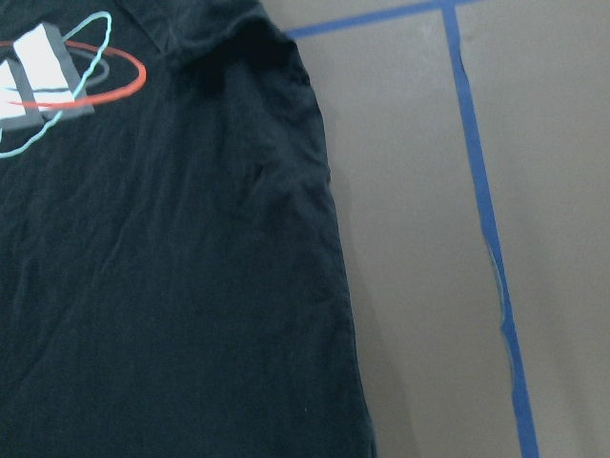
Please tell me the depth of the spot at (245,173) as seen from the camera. Approximately 34.1 cm.
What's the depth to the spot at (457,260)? Approximately 29.8 cm.
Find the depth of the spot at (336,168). Approximately 33.3 cm.
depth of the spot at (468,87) Approximately 32.6 cm.
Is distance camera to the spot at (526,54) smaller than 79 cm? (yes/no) Yes.
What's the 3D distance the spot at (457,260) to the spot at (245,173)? Approximately 16.8 cm.
